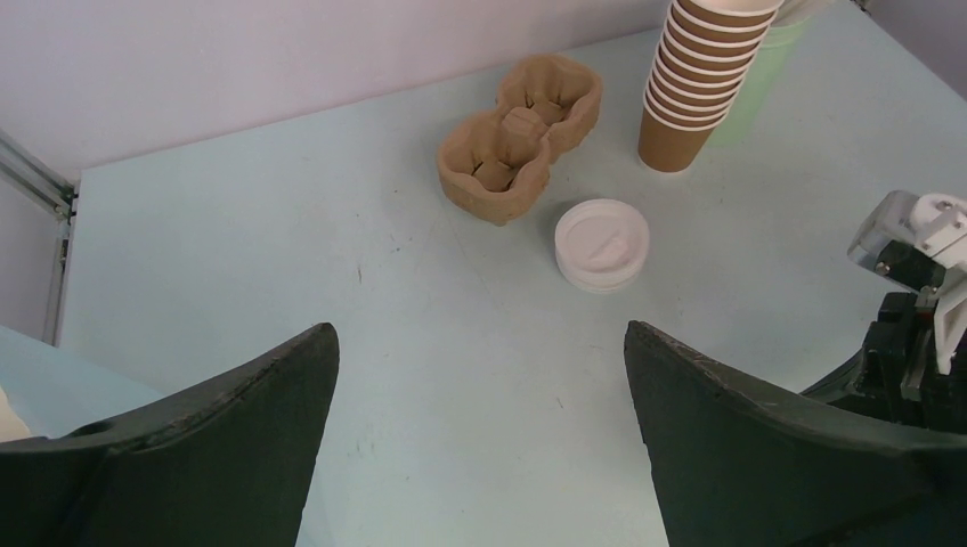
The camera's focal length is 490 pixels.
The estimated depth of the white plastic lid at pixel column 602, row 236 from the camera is 50.2 cm.
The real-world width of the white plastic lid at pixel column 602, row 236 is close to 9.0 cm.
